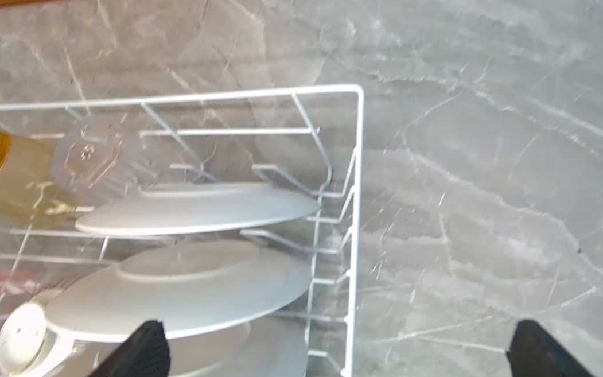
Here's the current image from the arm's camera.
Operator: Estimate how far from the lens the spot at pixel column 508, row 67 is. In cm, please. Use a full sentence.
Robot: Looking through the camera, the spot at pixel column 508, row 67 is about 36.1 cm away.
Operator: Please compute the straight-line distance between the spot at pixel column 380, row 360 and the spot at pixel column 284, row 294. In cm, please. Use a full sentence.
Robot: The straight-line distance between the spot at pixel column 380, row 360 and the spot at pixel column 284, row 294 is 12.1 cm.
Operator: what is distance of the spot at pixel column 284, row 294 to the camera
In cm, please. Use a full sentence.
Robot: The camera's distance to the spot at pixel column 284, row 294 comes out to 27.4 cm.
Operator: Checking: how far is the spot at pixel column 587, row 224 from my camera right now? In cm, please. Use a full sentence.
Robot: Along the camera's viewing axis, the spot at pixel column 587, row 224 is 30.5 cm out.
